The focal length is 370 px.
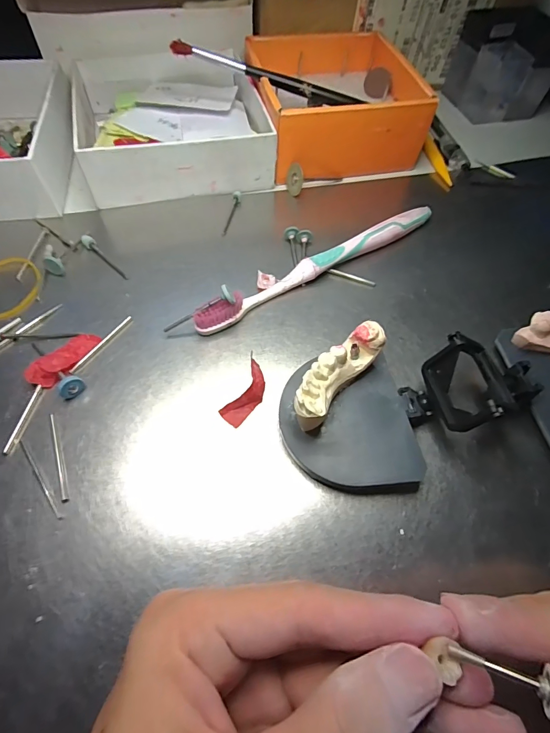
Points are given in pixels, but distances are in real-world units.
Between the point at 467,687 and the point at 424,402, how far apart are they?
4.36 inches

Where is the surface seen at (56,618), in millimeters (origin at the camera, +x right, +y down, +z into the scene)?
(-85, 98, 145)

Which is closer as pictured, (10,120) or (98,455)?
(98,455)

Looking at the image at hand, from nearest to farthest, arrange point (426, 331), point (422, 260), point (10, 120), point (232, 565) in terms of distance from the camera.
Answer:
point (232, 565) < point (426, 331) < point (422, 260) < point (10, 120)

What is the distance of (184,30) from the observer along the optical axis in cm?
30.5

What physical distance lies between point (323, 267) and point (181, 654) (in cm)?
19.6

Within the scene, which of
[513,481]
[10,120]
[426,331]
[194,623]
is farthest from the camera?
[10,120]

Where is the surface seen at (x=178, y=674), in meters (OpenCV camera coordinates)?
(-0.024, 0.078, 0.094)

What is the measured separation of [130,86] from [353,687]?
41.3cm

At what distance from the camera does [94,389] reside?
193 mm

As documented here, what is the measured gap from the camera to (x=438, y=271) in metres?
0.247

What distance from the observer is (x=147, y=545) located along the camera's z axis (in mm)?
157

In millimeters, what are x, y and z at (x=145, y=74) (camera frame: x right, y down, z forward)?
(-109, -247, 315)

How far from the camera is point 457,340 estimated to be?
0.175 meters

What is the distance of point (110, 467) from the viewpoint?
17.2cm

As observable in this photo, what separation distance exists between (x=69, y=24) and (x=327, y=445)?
368 mm

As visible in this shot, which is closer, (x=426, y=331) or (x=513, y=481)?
(x=513, y=481)

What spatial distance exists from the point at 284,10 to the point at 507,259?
0.267m

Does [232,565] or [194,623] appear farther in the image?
[232,565]

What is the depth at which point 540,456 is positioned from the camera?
0.182m

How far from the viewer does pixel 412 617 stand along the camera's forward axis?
0.100 m

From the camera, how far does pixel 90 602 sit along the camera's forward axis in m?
0.146

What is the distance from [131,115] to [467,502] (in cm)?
34.3
